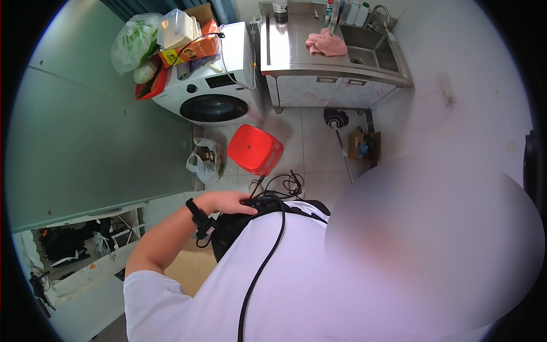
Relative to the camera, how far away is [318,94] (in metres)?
0.98

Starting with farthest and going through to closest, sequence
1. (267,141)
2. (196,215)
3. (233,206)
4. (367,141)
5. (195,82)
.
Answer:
(367,141), (267,141), (195,82), (233,206), (196,215)

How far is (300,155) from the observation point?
140.3cm

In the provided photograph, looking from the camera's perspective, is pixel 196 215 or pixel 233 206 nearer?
pixel 196 215

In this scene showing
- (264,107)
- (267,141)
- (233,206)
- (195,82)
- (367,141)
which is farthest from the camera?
(264,107)

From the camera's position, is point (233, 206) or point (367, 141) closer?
point (233, 206)

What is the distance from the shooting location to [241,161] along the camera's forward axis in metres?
1.12

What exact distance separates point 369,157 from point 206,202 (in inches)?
50.72

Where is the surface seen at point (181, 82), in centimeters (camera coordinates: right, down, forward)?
(-44.3, -45.3, 69.7)

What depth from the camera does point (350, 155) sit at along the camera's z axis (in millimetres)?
1322

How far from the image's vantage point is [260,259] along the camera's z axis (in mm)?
263

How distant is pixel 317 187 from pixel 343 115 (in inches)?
25.77

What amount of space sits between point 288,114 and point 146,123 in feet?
3.56

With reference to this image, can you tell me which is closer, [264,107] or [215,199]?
[215,199]

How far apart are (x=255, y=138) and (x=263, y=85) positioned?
1.661ft

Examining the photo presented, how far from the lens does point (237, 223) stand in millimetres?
444

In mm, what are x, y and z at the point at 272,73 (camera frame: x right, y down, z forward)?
(9, -494, 758)

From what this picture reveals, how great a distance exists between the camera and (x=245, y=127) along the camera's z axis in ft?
3.56

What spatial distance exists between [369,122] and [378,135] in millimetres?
194

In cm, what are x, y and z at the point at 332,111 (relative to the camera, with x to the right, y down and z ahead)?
(51.2, -52.0, 132.5)

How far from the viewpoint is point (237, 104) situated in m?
1.04

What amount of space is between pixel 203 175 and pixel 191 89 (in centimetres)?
70.1

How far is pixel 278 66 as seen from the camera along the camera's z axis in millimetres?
1137
